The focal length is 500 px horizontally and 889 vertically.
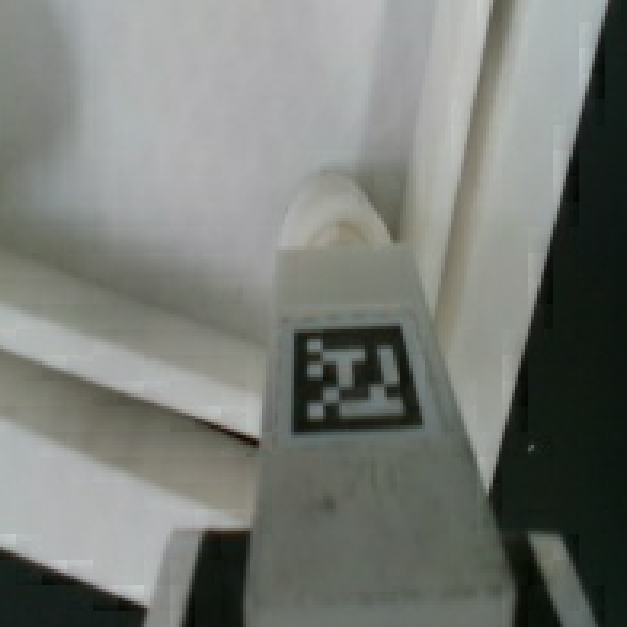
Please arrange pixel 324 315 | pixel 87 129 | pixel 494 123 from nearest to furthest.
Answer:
pixel 324 315 → pixel 494 123 → pixel 87 129

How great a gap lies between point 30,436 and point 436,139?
11.7 centimetres

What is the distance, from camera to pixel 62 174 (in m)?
0.15

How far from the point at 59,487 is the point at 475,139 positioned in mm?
121

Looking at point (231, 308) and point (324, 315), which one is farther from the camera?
point (231, 308)

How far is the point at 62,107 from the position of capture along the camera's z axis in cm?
14.9

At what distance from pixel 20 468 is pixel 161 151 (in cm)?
6.1

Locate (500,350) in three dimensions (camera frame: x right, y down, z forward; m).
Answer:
(0.052, 0.006, 0.138)

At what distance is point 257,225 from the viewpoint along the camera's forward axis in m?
0.16

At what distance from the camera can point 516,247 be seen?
13.5 cm

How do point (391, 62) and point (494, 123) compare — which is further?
point (391, 62)

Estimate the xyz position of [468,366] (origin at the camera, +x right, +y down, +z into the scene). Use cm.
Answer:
(4.3, 0.8, 13.9)

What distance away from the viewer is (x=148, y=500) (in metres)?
0.14

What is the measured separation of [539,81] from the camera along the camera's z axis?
0.422ft

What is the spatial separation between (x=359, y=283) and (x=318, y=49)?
0.195 ft

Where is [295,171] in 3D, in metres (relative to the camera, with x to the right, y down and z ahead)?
(-0.005, -0.025, 0.156)

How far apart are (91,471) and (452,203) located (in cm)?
10.4

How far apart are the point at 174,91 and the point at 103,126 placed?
21 mm

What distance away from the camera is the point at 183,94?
15.0 cm

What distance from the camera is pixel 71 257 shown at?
15.5cm

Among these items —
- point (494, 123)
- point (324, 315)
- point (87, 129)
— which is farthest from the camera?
point (87, 129)

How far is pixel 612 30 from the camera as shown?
15.5 cm

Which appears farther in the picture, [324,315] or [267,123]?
[267,123]
